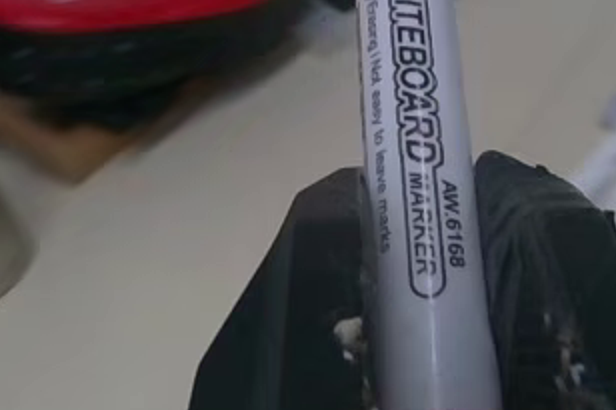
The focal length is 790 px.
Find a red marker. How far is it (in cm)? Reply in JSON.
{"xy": [437, 365], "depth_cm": 7.9}
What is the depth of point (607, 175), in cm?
21.5
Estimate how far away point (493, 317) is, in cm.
8.5
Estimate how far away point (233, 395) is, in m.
0.062
